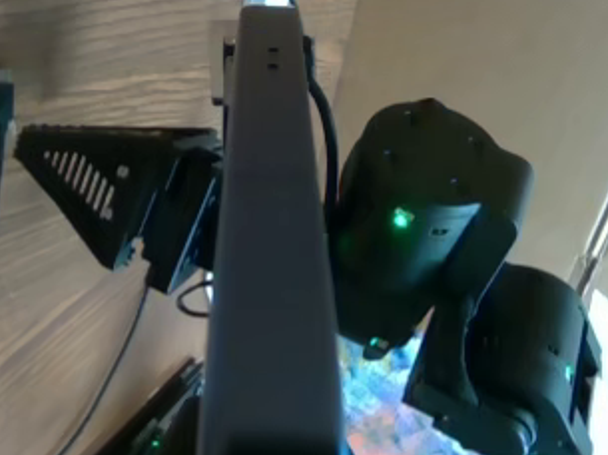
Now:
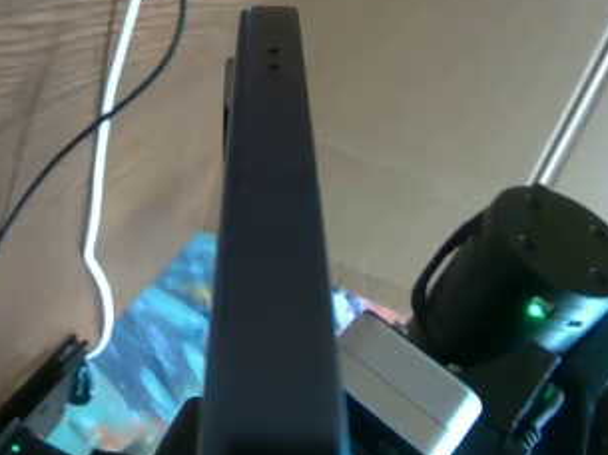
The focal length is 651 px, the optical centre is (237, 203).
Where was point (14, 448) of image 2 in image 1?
[154, 443]
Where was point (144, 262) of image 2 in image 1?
hidden
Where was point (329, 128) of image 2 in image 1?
hidden
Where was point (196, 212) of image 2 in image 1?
hidden
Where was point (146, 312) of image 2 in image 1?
hidden
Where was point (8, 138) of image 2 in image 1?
hidden
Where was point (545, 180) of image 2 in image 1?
out of view
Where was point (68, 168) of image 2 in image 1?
hidden
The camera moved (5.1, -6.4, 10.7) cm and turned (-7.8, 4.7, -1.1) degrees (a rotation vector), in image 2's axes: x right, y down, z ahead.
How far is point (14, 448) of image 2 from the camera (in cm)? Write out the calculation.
In image 1: (154, 443)
Lens distortion: small
Without the rotation = (154, 443) rotated by (7.8, -4.7, 1.1) degrees = (100, 347)
Disparity in y = 347 - 448 = -101 px
Pixels from centre = 347 - 203 = 144 px
Depth = (focal length × move down - pixels from centre × move ahead) / disparity = (651 × (-6.4) - 144 × 10.7) / (-101) = (-4166.4 - 1540.8) / (-101) = -5707.2 / (-101) = 56.5 cm
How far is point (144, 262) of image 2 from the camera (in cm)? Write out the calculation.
In image 1: hidden, so can't triangulate
Depth by eye ≈ 83.1 cm
